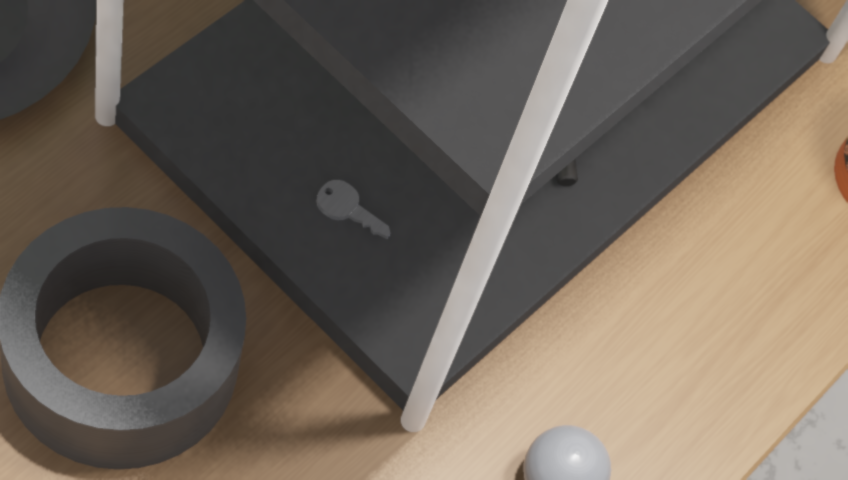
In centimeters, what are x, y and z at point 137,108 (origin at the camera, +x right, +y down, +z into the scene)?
(-13.8, -6.3, 90.9)

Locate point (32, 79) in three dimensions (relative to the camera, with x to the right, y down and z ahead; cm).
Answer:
(-18.9, -7.8, 91.2)

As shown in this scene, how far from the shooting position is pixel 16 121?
0.915 meters

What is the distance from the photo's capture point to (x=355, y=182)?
0.910 metres

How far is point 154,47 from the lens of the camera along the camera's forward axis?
0.947 meters

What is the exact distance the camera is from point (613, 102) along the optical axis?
2.367 ft

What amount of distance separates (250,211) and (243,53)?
0.291ft

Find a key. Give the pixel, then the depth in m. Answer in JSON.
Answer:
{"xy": [348, 207], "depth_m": 0.899}

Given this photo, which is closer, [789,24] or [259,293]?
[259,293]

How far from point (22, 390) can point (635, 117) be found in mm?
339

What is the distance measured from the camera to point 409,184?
0.914 meters

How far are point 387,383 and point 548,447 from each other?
0.082 m

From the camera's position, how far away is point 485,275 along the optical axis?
2.400 feet

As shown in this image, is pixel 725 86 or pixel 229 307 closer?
pixel 229 307

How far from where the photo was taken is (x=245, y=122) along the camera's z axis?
915 millimetres

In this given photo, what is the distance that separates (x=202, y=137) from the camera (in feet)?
2.978

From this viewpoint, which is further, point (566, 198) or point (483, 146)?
point (566, 198)

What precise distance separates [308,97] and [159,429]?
20.0 cm
